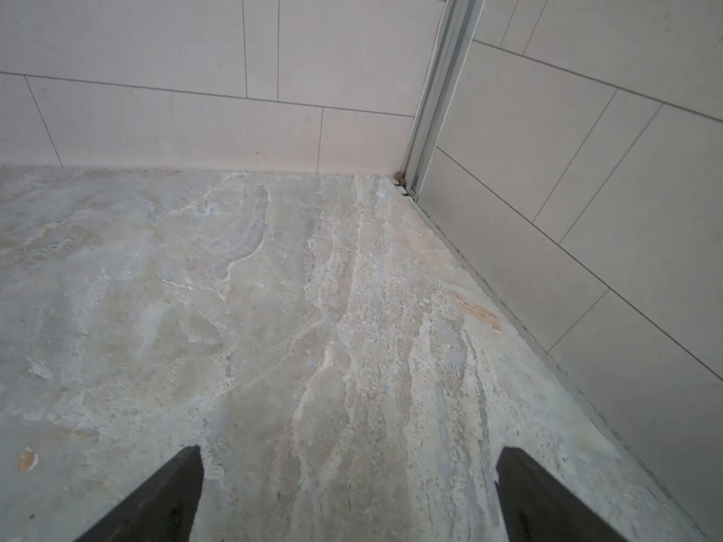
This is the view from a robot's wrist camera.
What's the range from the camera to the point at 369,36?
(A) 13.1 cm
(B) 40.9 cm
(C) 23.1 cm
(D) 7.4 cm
(B) 40.9 cm
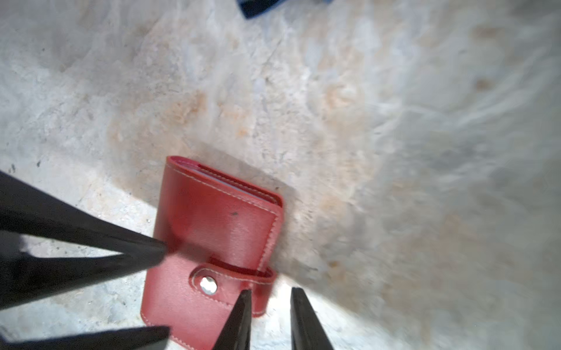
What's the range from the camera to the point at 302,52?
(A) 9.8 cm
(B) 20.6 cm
(A) 9.8 cm
